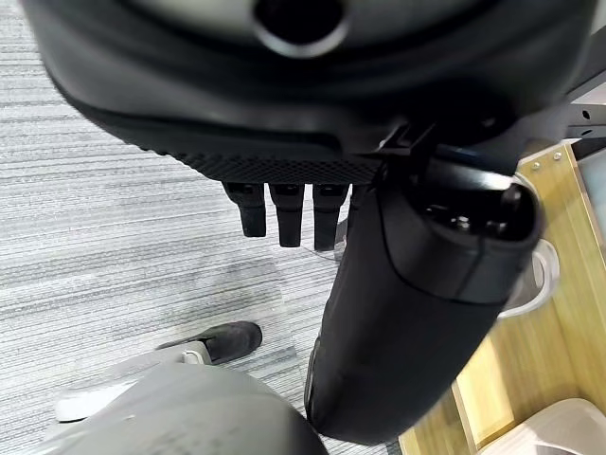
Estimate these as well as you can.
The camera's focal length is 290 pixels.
In terms of distance from the camera, does the surface at (276, 420) exceed the surface at (334, 340)? Yes or no?
yes

In terms of distance from the camera, does the surface at (555, 165) exceed the surface at (300, 165)? Yes or no?
yes

In terms of distance from the camera, does the surface at (133, 250) exceed the surface at (384, 387)? Yes or no?
yes

Where along the depth axis is the surface at (507, 334), counting from the camera? [centimeters] Leave out the unit.
36.8

